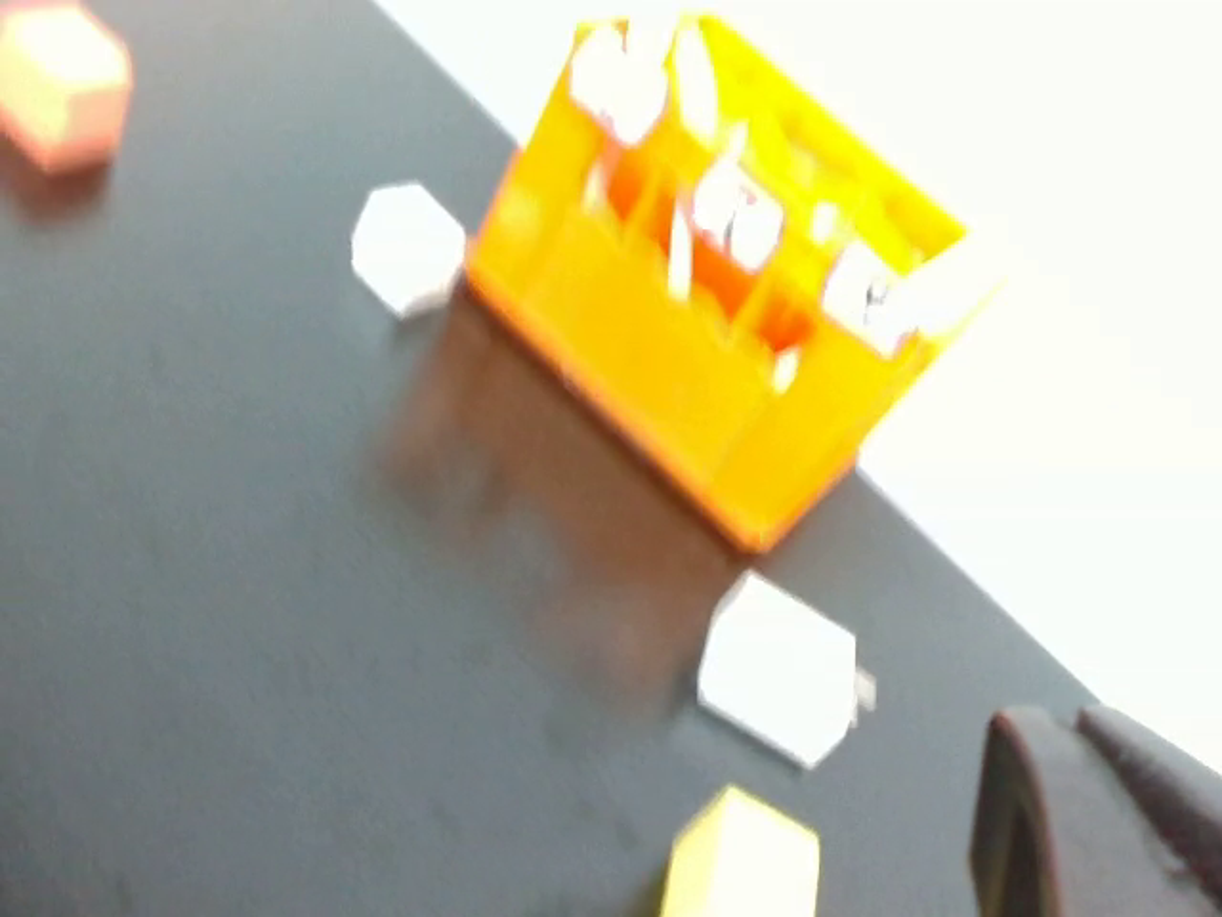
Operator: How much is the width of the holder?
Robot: About 7.9 in, judging by the image.
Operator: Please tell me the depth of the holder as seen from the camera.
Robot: I'd say 20.9 in.
